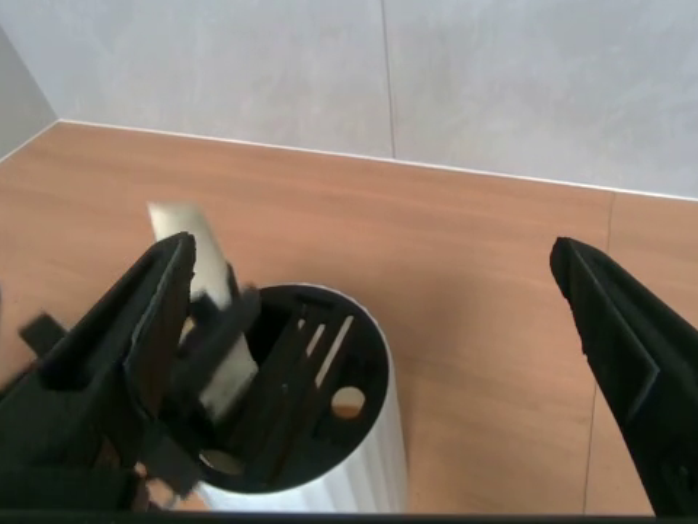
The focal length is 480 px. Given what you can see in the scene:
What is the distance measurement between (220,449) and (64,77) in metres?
0.982

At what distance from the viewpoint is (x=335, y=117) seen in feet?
2.594

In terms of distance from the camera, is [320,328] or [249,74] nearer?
[320,328]

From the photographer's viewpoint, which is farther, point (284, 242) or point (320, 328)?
point (284, 242)

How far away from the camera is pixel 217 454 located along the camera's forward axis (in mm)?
268

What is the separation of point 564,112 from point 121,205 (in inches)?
28.76

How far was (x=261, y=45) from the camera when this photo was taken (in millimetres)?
741

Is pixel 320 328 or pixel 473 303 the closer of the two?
pixel 320 328

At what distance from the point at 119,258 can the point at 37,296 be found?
127mm

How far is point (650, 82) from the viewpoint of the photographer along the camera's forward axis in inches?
23.28

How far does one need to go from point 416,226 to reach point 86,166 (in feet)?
2.294

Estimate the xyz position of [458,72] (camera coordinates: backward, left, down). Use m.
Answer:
(-0.665, -0.152, -0.265)

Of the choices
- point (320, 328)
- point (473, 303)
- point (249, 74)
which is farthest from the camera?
point (249, 74)

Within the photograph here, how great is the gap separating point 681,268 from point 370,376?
0.502 metres

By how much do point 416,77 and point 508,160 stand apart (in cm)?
19.0

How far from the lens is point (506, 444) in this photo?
460 mm

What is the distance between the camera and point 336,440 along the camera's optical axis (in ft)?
0.874

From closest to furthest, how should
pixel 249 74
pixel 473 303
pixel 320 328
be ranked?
pixel 320 328, pixel 473 303, pixel 249 74

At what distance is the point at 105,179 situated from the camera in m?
0.909

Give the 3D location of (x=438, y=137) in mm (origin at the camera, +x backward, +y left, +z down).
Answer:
(-749, -139, -195)

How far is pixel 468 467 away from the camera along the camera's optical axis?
0.448 m

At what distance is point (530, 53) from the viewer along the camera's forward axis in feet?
2.016

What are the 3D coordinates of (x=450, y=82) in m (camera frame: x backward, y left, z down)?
(-0.679, -0.143, -0.256)
